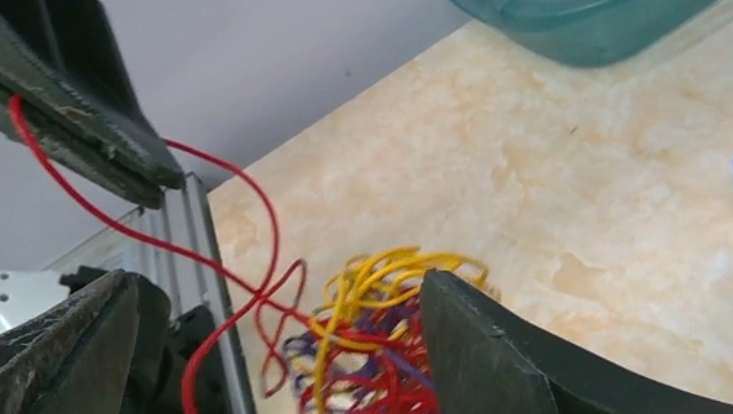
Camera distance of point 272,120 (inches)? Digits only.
28.0

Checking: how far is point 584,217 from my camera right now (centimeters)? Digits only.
45.5

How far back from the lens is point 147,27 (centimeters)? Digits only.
60.3

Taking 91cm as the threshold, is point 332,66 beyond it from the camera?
No.

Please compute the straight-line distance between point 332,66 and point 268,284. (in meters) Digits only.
0.270

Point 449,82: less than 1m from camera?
Yes.

